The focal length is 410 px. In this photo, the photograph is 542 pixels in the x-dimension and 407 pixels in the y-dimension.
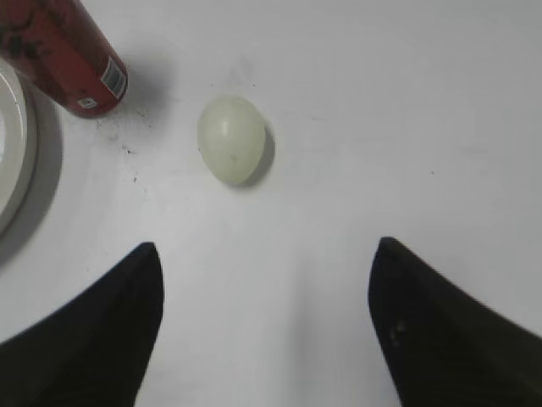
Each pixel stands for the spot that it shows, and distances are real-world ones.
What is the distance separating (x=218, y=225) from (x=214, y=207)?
0.013 metres

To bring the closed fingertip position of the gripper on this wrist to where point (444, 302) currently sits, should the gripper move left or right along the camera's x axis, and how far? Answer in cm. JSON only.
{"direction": "right", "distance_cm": 3.6}

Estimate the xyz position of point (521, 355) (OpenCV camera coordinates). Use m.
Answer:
(0.040, 0.027, 0.067)

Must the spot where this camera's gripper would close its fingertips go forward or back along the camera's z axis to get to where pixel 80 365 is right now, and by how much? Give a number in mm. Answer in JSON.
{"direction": "back", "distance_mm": 52}

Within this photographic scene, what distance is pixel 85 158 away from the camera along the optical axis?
0.307 m

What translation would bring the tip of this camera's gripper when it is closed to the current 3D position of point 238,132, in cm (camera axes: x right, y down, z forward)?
(-2.1, -6.0, 14.2)

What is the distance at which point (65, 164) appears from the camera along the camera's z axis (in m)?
0.307

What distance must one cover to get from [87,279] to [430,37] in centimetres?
30.8

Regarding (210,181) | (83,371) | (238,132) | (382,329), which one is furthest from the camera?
(210,181)

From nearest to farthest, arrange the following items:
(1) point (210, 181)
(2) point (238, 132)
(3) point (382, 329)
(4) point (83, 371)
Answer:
(4) point (83, 371) < (3) point (382, 329) < (2) point (238, 132) < (1) point (210, 181)

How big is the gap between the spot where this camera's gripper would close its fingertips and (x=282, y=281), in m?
0.172

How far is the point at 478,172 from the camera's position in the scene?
0.983 feet

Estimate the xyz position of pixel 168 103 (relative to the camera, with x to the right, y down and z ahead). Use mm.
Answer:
(-78, -63, 313)

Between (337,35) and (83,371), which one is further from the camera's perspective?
(337,35)

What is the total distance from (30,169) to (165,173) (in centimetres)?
9.1

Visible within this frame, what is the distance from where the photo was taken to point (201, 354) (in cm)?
28.2

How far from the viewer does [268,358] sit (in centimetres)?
28.0

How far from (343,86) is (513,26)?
0.460 ft

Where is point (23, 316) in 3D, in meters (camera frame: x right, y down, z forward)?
(-0.172, 0.089, 0.289)

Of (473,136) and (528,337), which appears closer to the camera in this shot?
(528,337)

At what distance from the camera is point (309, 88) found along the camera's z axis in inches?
12.35

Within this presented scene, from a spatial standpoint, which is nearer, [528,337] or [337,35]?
[528,337]

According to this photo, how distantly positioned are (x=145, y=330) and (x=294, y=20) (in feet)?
0.918

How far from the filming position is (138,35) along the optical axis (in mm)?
324

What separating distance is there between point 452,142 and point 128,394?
27.8cm

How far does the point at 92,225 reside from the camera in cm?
29.8

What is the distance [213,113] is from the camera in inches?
10.61
